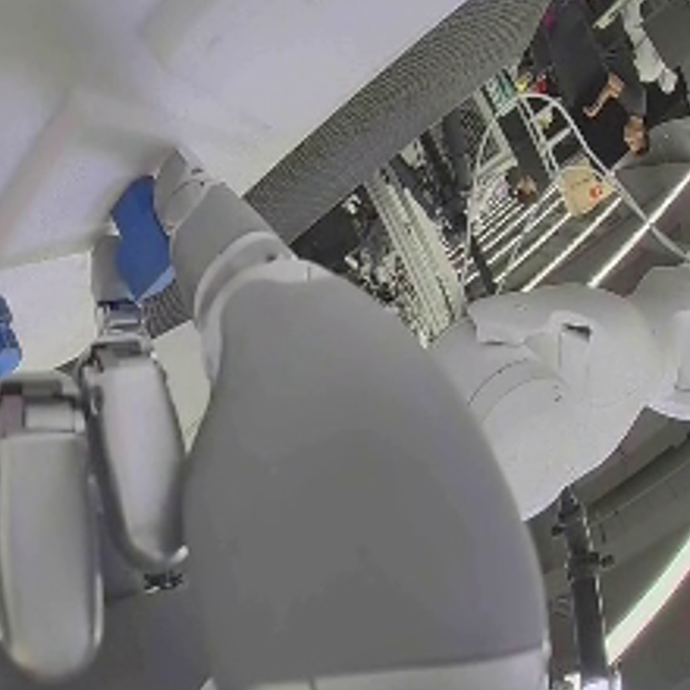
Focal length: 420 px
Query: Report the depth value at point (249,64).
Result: Maybe 0.112 m.
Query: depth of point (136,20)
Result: 0.067 m.
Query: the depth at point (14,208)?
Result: Depth: 0.083 m.
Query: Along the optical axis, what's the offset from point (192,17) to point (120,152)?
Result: by 0.022 m
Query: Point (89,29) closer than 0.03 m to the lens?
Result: no
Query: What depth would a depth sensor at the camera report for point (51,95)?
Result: It's roughly 0.065 m from the lens.
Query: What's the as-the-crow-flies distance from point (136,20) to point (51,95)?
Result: About 0.022 m.
